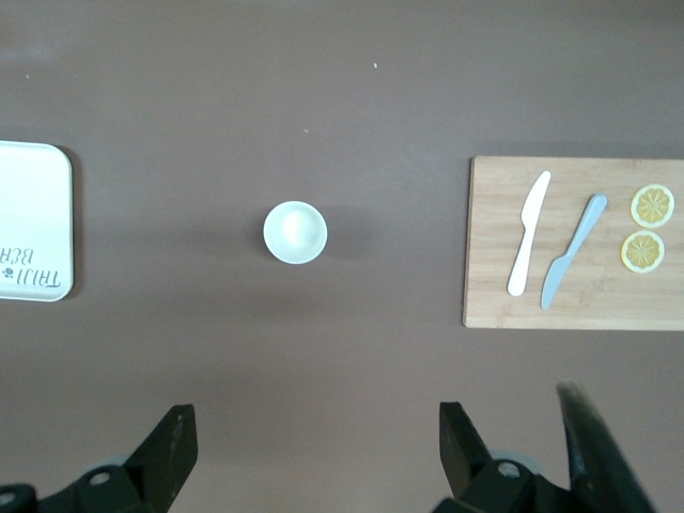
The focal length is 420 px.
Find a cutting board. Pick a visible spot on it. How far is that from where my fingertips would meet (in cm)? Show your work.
Where the fingertips would meet: at (317, 408), depth ≈ 16.4 cm
Cutting board: at (602, 294), depth ≈ 58.1 cm
Forward = object depth − fingertip depth = 58.1 − 16.4 = 41.7 cm
Right of the fingertips ≈ 37.6 cm
Down from the fingertips ≈ -0.8 cm
Total distance = √(forward² + right² + down²) = √(41.7² + 37.6² + (-0.8)²) = 56.2 cm
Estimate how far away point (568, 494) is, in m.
0.101
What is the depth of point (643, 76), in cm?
55.3
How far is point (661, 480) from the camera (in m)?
0.625
